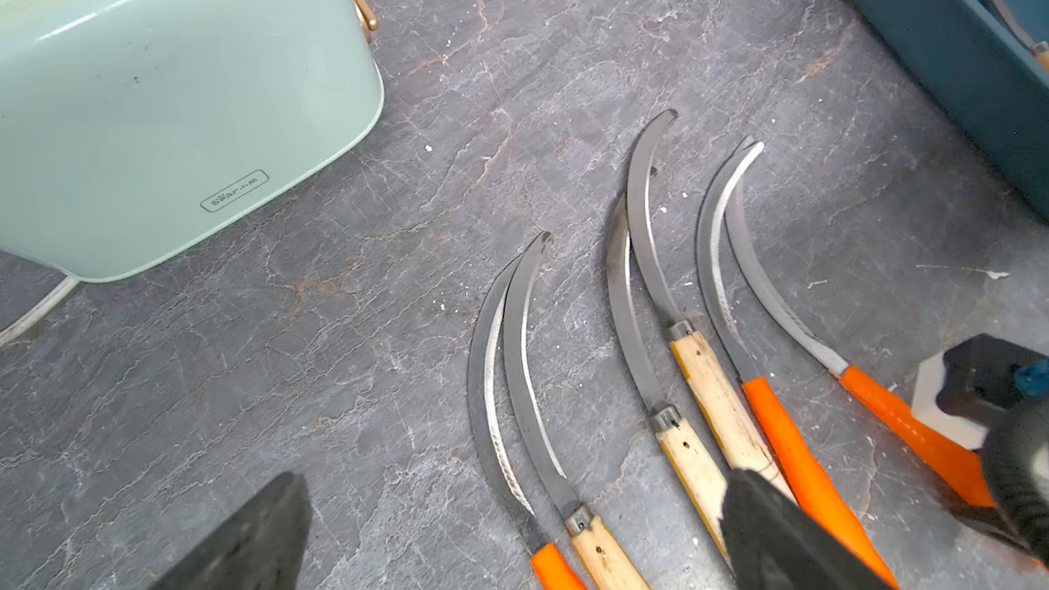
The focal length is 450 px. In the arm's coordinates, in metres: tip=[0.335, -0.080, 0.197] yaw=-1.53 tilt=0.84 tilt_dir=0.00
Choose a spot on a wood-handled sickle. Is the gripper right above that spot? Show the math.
Wood-handled sickle: pixel (606, 554)
Where the gripper would land: (499, 442)
Error right in the picture ≈ 0.056 m
Error up in the picture ≈ -0.050 m
Picture right, in the arm's axes = (cos(yaw), sin(yaw)) = (cos(-1.53), sin(-1.53)) = (0.041, -0.999)
Picture up, in the arm's axes = (-sin(yaw), cos(yaw)) = (0.999, 0.041)
Move = error right · picture right + error up · picture up = 0.056 · (0.041, -0.999) + (-0.050) · (0.999, 0.041) = (-0.048, -0.058) m
Goal = tip + move = (0.335, -0.080) + (-0.048, -0.058) = (0.287, -0.138) m
Length of the move = √((-0.048)² + (-0.058)²) = 0.075 m
Lined up (within 0.02 m)? 0.075 ≥ 0.02, so no
